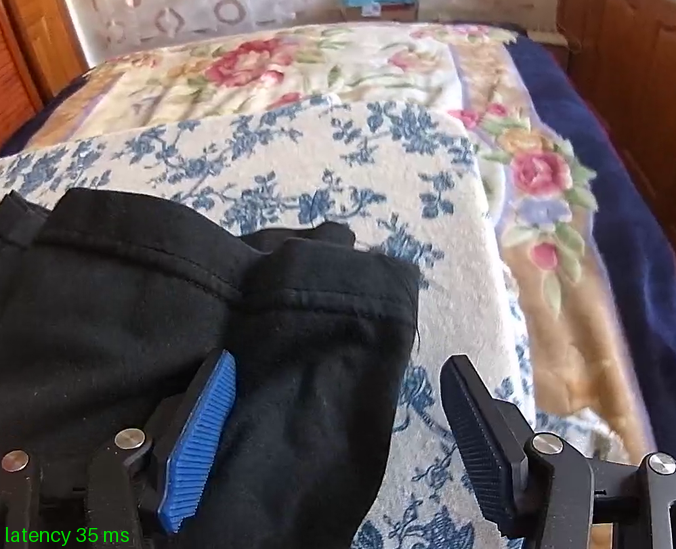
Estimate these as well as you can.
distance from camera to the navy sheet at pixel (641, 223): 51.6 cm
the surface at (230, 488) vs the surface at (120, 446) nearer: the surface at (120, 446)
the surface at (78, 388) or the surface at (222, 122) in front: the surface at (78, 388)
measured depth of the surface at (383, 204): 20.3 cm
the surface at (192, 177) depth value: 24.1 cm
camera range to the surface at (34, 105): 103.1 cm
